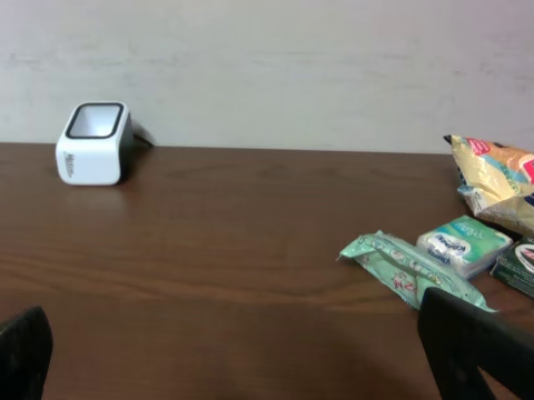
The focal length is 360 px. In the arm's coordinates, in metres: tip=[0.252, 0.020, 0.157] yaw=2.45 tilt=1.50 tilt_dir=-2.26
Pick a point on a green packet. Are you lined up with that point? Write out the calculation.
Green packet: at (395, 261)
Where the gripper would land if lowered straight down: below the picture
Gap right in the picture: about 0.144 m
Gap up in the picture: about 0.178 m
Picture right, in the arm's axes = (cos(yaw), sin(yaw)) = (cos(2.45), sin(2.45)) = (-0.770, 0.638)
Picture up, in the arm's axes = (-sin(yaw), cos(yaw)) = (-0.638, -0.770)
Move = gap right * picture right + gap up * picture up = 0.144 * (-0.770, 0.638) + 0.178 * (-0.638, -0.770) = (-0.224, -0.045) m
New position = tip + move = (0.252, 0.020) + (-0.224, -0.045) = (0.028, -0.025) m
Length of the move = sqrt((-0.224)^2 + (-0.045)^2) = 0.228 m
Lined up (within 0.02 m)? 0.228 >= 0.02, so no
